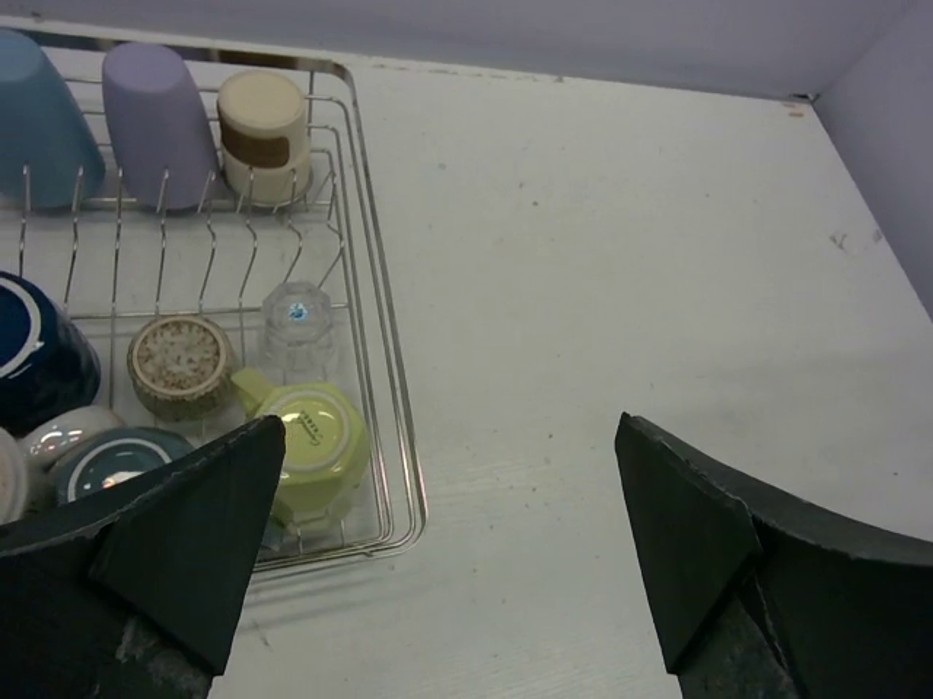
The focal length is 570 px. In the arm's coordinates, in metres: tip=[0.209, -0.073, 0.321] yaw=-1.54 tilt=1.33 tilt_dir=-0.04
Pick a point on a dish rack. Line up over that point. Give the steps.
Dish rack: pixel (121, 262)
Where the gripper would land: (343, 576)
Offset right in the picture: about -0.205 m
Offset up in the picture: about 0.234 m
Picture right, in the arm's axes = (cos(yaw), sin(yaw)) = (cos(-1.54), sin(-1.54)) = (0.031, -1.000)
Picture up, in the arm's axes = (-sin(yaw), cos(yaw)) = (1.000, 0.031)
Move = offset right * picture right + offset up * picture up = -0.205 * (0.031, -1.000) + 0.234 * (1.000, 0.031) = (0.228, 0.212) m
Goal = tip + move = (0.209, -0.073) + (0.228, 0.212) = (0.437, 0.139) m
Length of the move = sqrt(0.228^2 + 0.212^2) = 0.311 m
Lined up already (within 0.02 m)? 0.311 >= 0.02, so no
